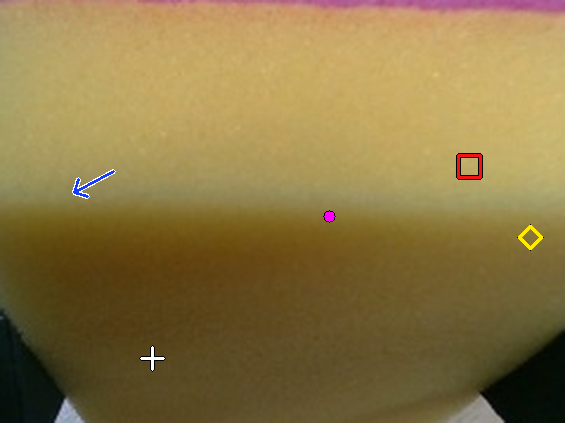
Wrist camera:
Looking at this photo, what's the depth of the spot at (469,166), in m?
0.040 meters
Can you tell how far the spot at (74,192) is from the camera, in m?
0.034 meters
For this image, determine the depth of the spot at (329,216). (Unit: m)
0.038 meters
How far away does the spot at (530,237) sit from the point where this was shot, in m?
0.043 meters
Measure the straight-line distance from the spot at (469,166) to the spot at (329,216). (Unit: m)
0.011 meters
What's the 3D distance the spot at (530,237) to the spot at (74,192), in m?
0.035 meters
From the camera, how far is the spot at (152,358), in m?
0.058 meters
